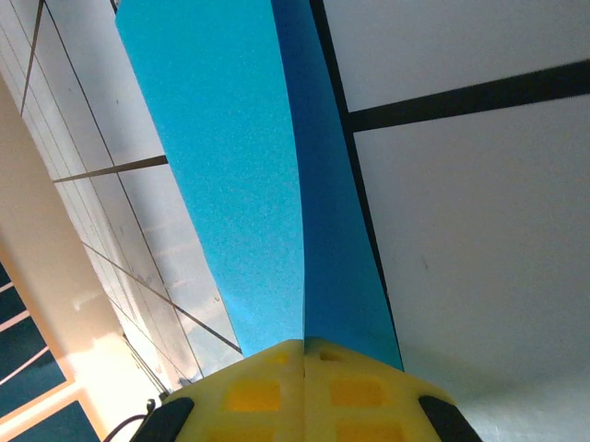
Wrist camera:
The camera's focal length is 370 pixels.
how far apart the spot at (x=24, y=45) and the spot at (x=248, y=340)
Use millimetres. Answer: 314
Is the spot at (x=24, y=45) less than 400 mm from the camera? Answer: Yes.
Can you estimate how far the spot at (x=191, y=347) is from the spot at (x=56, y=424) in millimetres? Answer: 567
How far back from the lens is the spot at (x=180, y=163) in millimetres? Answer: 137
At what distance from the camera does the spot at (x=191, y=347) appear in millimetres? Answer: 271
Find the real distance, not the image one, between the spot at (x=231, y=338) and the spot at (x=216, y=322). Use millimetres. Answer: 15
